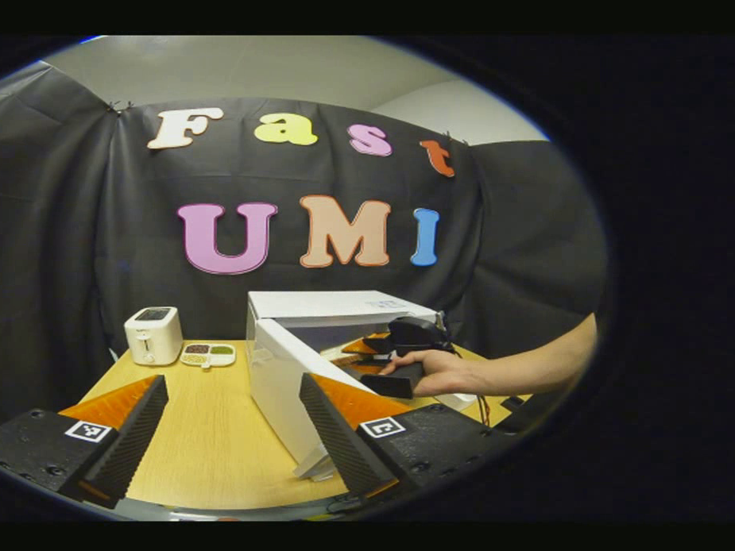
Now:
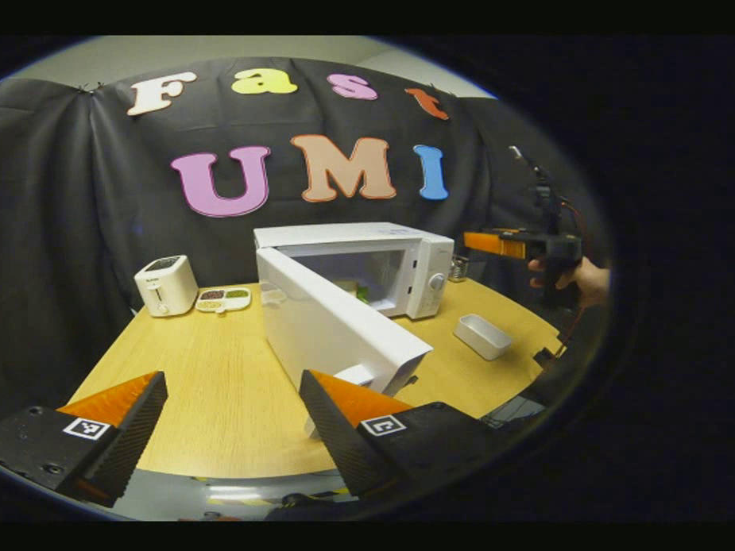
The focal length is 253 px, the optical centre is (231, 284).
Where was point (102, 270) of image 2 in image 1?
[89, 308]
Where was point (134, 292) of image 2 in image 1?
[118, 336]
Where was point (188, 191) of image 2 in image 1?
[189, 243]
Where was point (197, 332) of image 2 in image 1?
[181, 383]
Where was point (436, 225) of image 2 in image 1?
[420, 291]
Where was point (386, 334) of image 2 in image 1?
hidden
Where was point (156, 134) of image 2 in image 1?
[170, 175]
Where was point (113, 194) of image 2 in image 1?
[115, 231]
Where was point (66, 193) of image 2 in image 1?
[69, 222]
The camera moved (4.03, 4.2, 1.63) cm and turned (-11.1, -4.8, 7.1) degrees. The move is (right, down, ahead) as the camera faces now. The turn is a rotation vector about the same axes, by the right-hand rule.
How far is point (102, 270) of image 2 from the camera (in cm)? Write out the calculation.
In image 1: (89, 308)
Lens distortion: too large to triangulate
Estimated depth ~ 80.9 cm
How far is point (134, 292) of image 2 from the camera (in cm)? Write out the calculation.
In image 1: (118, 336)
Lens distortion: too large to triangulate
Estimated depth ~ 89.1 cm
